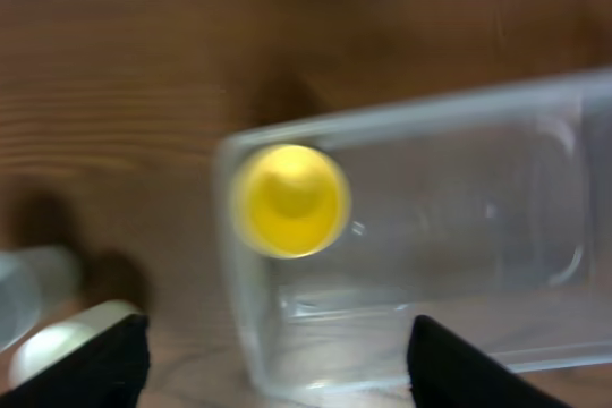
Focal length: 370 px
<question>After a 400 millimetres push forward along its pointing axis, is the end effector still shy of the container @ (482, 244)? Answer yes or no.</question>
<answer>No</answer>
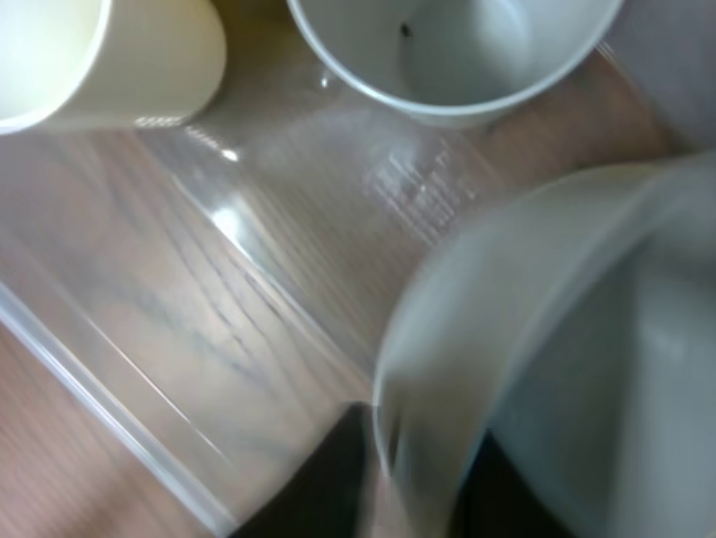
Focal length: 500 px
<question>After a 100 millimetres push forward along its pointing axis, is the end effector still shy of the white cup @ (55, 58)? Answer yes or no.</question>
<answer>No</answer>
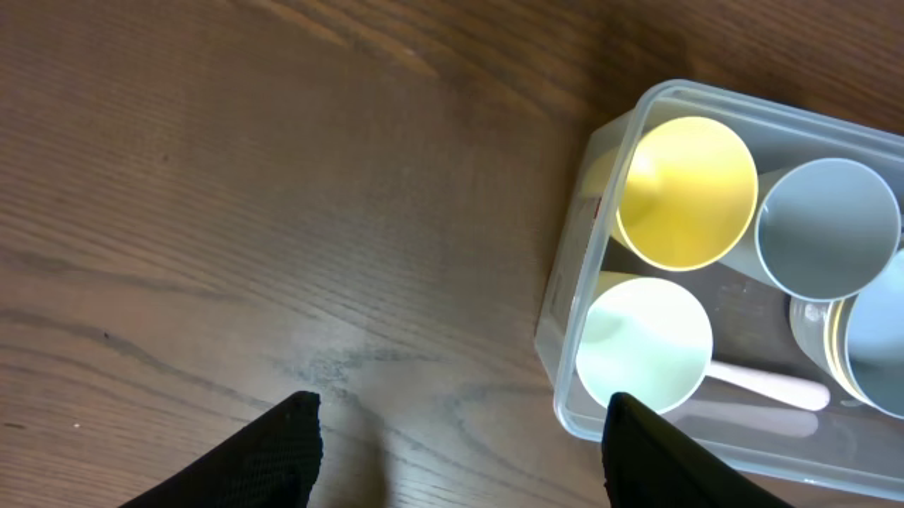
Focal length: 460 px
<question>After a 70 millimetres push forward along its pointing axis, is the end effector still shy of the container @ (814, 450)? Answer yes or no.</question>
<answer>Yes</answer>
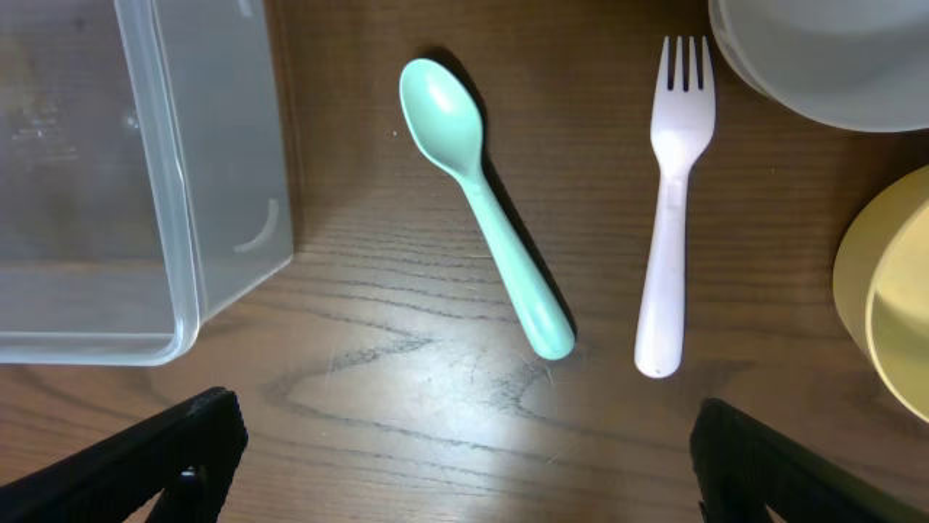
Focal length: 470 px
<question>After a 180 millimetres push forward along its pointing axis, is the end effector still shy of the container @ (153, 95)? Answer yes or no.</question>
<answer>No</answer>
